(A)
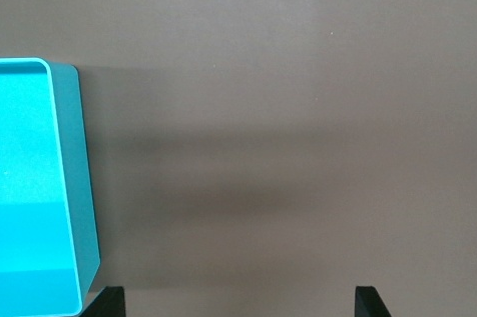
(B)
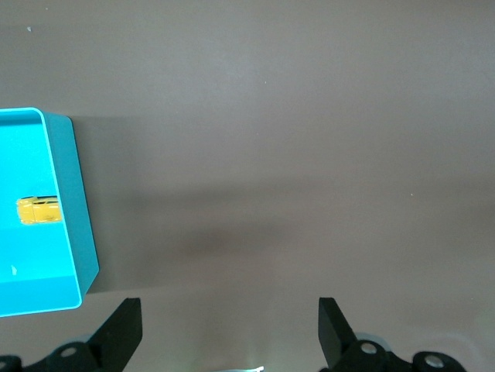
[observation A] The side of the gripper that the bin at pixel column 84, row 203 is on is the left.
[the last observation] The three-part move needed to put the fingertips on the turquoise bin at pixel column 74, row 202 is 283mm to the left, 12mm up and 332mm forward.
